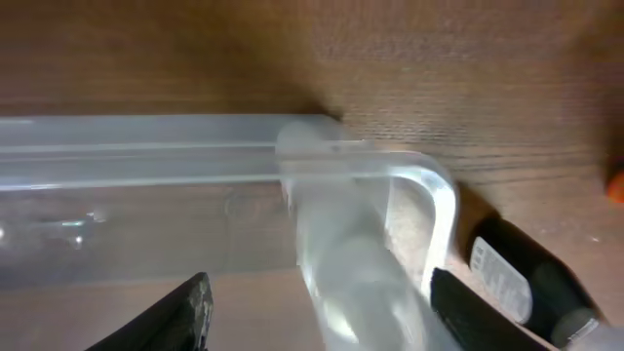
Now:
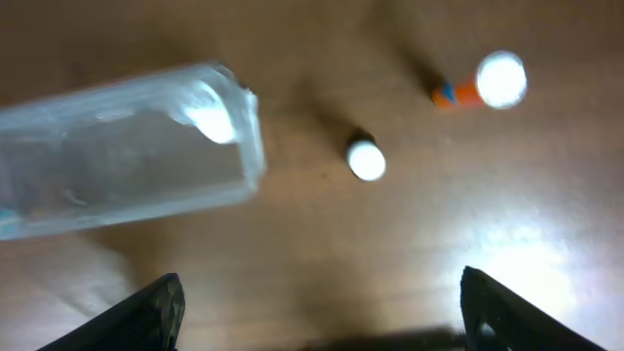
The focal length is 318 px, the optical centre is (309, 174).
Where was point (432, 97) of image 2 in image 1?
[609, 182]
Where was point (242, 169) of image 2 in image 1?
[289, 255]
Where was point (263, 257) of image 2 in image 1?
out of view
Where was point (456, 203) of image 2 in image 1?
hidden
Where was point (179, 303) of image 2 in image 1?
on the gripper
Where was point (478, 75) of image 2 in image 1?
out of view
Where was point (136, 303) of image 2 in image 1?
on the gripper
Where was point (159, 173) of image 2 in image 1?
[111, 252]
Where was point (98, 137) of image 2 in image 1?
out of view
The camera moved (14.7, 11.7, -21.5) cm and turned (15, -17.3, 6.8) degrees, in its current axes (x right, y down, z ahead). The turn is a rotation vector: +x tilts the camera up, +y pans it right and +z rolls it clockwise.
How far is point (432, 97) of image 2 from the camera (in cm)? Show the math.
Match in image 1: (609, 182)
Lens distortion: small
Corrected for the turn = (609, 182) rotated by (-15, 17.3, -6.8) degrees = (896, 230)
Parallax in x = 896 − 432 = 464 px
Pixels from centre = 896 − 309 = 587 px
Depth = (focal length × move right − pixels from centre × move ahead) ÷ parallax = (318 × 14.7 − 587 × (-21.5)) ÷ 464 = (4674.6 − (-12620.5)) ÷ 464 = 17295.1 ÷ 464 = 37.3 cm
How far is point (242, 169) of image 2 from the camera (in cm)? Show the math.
Match in image 1: (289, 255)
Lens distortion: small
Corrected for the turn = (289, 255) rotated by (-15, 17.3, -6.8) degrees = (407, 353)
Parallax in y = 353 − 169 = 184 px
Pixels from centre = 353 − 174 = 179 px
Depth = (focal length × move down − pixels from centre × move ahead) ÷ parallax = (318 × 11.7 − 179 × (-21.5)) ÷ 184 = (3720.6 − (-3848.5)) ÷ 184 = 7569.1 ÷ 184 = 41.1 cm
